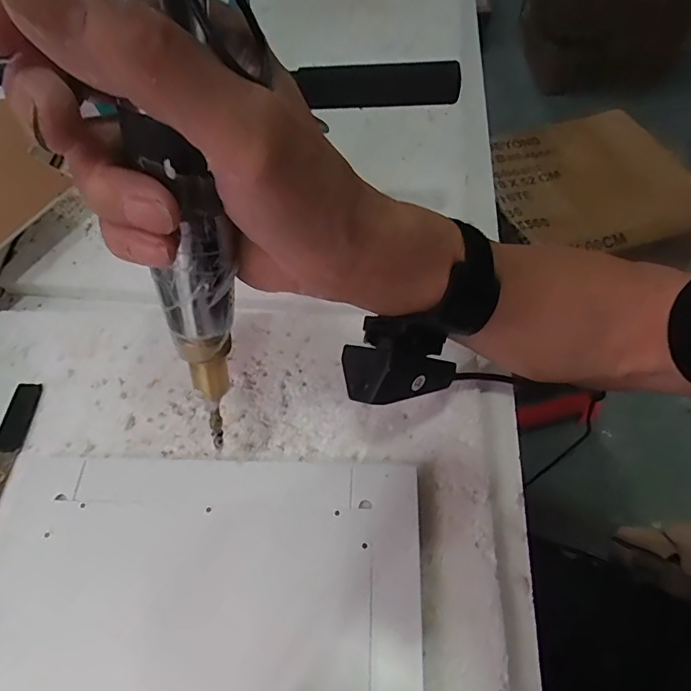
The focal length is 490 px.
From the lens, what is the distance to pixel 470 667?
0.266 meters

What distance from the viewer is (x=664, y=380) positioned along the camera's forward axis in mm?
313

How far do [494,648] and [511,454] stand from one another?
11.8 cm

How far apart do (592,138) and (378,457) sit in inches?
26.96

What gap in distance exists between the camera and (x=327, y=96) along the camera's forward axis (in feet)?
1.078

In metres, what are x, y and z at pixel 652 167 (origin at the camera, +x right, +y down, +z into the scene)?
(0.458, -0.265, 0.729)

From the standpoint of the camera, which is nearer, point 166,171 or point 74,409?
point 166,171

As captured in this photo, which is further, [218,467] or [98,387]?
[98,387]

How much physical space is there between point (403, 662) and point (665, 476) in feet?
3.361

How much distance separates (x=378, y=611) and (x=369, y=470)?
0.078 m

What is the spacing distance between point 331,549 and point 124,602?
0.120 metres

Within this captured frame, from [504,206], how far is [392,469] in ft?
1.748

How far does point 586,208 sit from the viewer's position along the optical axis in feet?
2.451

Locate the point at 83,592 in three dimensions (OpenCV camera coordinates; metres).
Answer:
(-0.150, 0.142, 0.280)

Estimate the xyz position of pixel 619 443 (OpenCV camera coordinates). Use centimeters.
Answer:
(58.7, 20.9, 104.9)

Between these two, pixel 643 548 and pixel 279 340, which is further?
pixel 643 548

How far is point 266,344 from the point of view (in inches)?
14.62

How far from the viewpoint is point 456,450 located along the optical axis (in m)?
0.328

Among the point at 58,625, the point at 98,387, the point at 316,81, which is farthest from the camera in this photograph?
the point at 98,387

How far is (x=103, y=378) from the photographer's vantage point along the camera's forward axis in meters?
0.365

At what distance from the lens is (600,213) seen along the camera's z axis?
74.3 centimetres

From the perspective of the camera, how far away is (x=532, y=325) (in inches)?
11.21

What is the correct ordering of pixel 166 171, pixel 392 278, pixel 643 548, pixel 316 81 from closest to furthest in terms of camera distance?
pixel 166 171 → pixel 392 278 → pixel 316 81 → pixel 643 548
